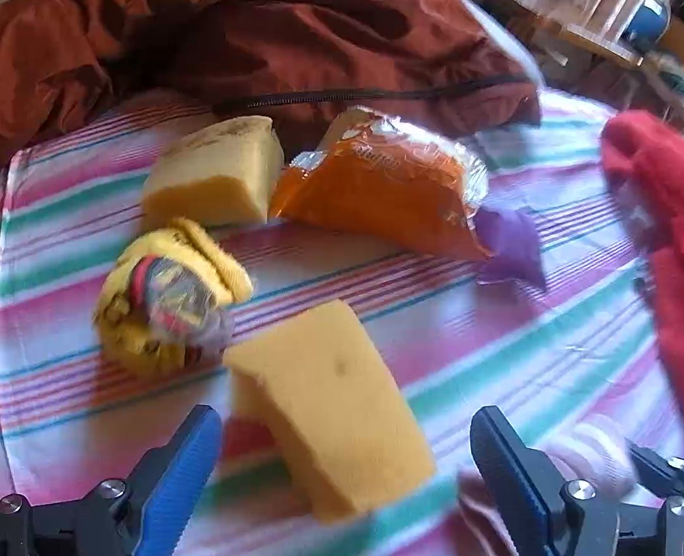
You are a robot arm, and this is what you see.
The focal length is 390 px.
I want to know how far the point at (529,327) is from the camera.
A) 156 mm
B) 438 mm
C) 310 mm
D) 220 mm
D) 220 mm
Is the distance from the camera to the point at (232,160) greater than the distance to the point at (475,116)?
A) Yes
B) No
B) No
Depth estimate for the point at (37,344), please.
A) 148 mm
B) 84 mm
A) 148 mm
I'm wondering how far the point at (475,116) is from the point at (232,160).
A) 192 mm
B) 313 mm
A) 192 mm
